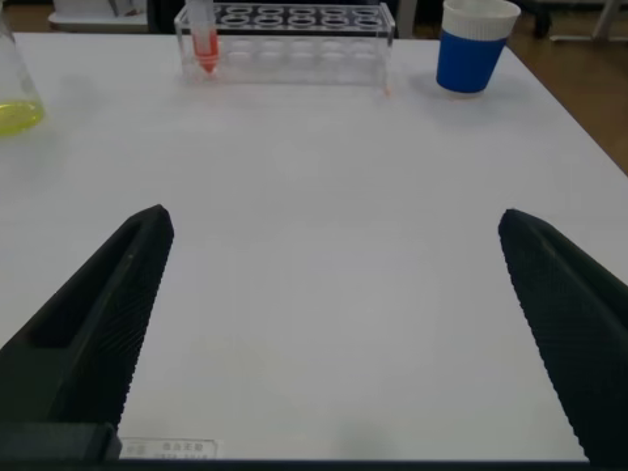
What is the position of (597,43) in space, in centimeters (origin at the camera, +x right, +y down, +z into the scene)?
(175.9, -119.0, 266.5)

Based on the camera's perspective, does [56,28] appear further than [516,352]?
Yes

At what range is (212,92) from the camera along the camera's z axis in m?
0.490

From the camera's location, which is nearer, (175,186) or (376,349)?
(376,349)

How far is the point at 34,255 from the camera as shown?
299 millimetres

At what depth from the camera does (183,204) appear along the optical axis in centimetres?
34.5

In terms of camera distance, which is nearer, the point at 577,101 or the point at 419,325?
the point at 419,325

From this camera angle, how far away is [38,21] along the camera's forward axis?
2.802 metres

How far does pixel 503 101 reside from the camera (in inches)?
19.24

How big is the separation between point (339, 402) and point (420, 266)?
0.387 ft

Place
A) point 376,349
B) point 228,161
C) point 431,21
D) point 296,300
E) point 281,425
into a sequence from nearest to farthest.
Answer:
point 281,425 → point 376,349 → point 296,300 → point 228,161 → point 431,21

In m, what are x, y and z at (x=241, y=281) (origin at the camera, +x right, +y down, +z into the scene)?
(-0.050, 0.032, 0.289)

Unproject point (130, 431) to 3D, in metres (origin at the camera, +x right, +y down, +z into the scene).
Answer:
(-0.095, 0.101, 0.215)

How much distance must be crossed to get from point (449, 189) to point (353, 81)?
0.696 feet

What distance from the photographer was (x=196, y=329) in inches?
10.26

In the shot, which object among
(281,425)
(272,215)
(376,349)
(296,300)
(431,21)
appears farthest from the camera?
(431,21)

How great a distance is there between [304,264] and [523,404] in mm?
158

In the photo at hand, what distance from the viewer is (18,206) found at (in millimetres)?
337

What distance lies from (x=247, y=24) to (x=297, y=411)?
0.424m

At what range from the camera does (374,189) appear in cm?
36.6

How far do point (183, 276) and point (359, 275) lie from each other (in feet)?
0.397

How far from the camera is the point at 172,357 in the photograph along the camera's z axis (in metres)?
0.246

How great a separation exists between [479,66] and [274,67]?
0.752ft
